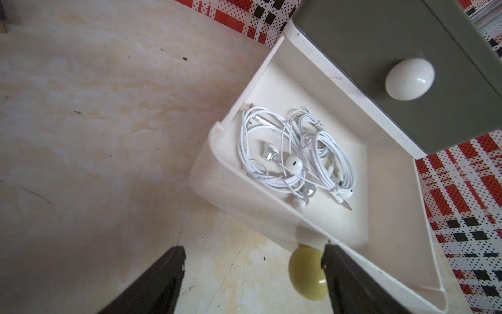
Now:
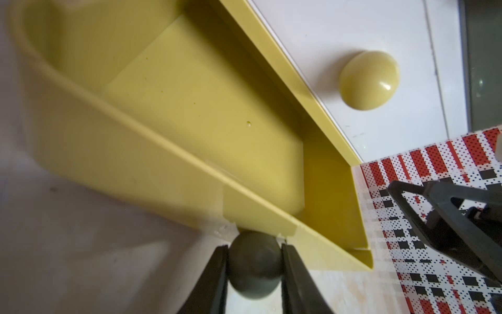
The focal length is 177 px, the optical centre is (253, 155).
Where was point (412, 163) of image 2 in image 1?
[486, 190]
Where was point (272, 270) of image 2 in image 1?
moved
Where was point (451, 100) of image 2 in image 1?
[395, 135]
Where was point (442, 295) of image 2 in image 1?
out of view
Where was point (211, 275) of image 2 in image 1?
on the gripper
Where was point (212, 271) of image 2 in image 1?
on the gripper
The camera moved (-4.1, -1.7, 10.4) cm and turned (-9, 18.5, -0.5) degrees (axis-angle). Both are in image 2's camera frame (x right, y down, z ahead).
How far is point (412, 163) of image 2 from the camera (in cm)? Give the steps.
Match in image 1: (486, 190)
Lens distortion: small
Without the rotation = (486, 190) rotated by (9, -18.5, 0.5) degrees = (372, 157)
Disparity in x = 372 - 412 = -40 px
Pixels from centre = 372 - 253 = 119 px
Depth = (focal length * move right - pixels from centre * move ahead) / disparity = (177 * (-4.1) - 119 * 10.4) / (-40) = (-725.7 - 1237.6) / (-40) = -1963.3 / (-40) = 49.1 cm
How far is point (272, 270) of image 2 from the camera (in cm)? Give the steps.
Match in image 1: it moved, so can't triangulate
Estimated depth ≈ 7.7 cm
